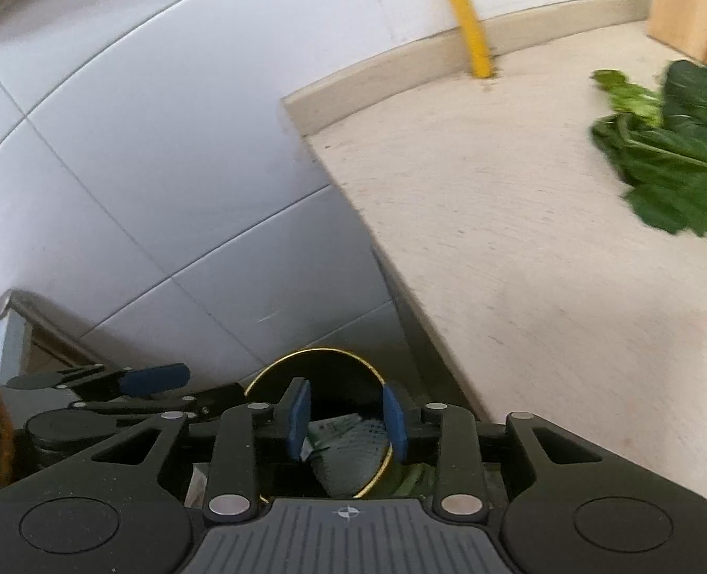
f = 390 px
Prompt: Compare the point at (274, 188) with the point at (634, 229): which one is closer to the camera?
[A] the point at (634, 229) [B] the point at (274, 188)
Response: A

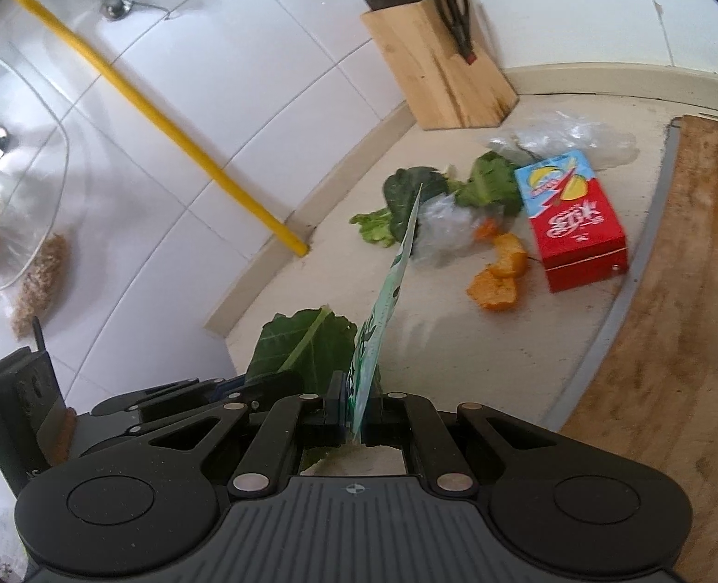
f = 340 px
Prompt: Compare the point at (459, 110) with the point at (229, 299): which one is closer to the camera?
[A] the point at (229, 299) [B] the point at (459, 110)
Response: B

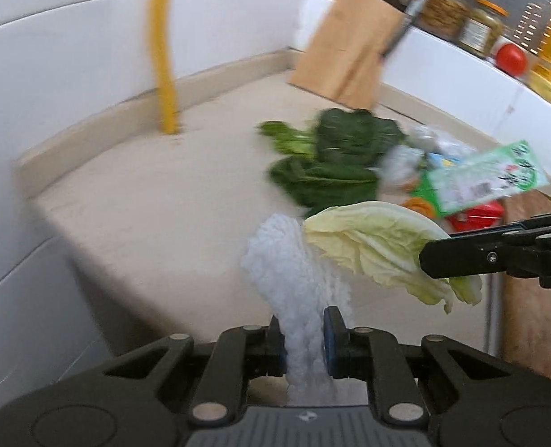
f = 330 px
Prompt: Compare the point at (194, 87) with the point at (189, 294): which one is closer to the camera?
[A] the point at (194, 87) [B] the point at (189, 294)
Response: B

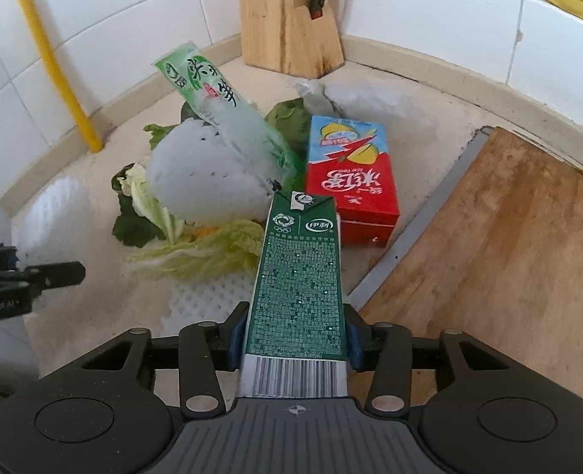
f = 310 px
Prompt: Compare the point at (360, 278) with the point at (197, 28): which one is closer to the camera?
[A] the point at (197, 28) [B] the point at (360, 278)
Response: B

